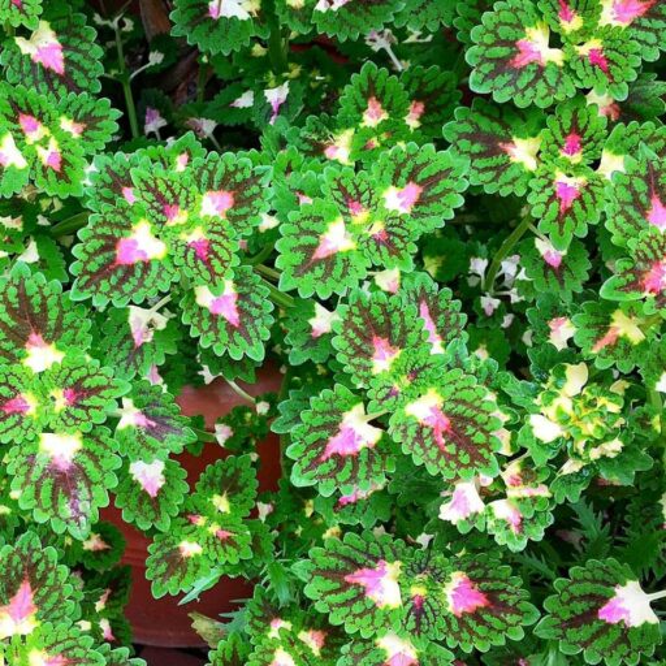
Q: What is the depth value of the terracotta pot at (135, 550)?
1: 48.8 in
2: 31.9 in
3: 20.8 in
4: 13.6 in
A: 2
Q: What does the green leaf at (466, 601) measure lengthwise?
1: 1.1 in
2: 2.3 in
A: 2
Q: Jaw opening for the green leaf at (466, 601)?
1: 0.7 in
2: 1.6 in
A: 2
